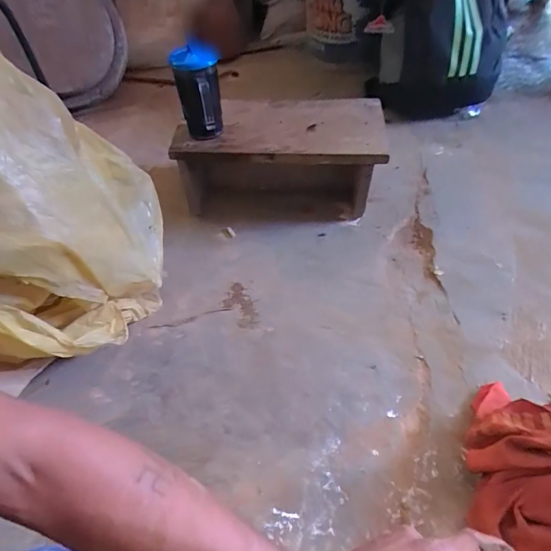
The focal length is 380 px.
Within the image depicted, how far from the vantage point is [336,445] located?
0.497 meters

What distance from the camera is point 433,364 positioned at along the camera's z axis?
0.560 m

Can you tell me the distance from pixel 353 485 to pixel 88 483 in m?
0.332

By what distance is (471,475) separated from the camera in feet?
1.502

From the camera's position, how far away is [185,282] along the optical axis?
69.0 cm

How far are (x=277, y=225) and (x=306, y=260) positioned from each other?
133 millimetres

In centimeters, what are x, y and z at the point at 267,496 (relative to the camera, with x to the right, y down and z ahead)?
(-1.0, 27.3, 46.4)

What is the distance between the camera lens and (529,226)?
719mm

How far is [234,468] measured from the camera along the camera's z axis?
1.586 feet

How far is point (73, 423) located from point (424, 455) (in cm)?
41.9

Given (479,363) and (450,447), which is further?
(479,363)

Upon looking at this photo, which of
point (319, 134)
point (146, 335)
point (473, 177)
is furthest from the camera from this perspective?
point (473, 177)

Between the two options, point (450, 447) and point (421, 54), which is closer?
point (450, 447)

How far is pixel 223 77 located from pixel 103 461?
119.5cm

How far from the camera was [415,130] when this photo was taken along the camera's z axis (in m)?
0.931

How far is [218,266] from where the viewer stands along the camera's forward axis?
2.324 feet

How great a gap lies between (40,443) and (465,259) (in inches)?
26.03

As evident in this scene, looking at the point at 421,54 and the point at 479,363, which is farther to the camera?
the point at 421,54

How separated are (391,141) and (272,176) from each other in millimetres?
346

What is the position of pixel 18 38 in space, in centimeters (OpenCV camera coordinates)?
(-53.1, -48.9, 78.9)

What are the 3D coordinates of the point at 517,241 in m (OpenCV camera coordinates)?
(0.440, -0.062, 0.685)

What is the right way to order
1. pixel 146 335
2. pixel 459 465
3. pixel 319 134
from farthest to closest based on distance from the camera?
1. pixel 319 134
2. pixel 146 335
3. pixel 459 465

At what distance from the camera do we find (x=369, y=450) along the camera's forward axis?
495 mm
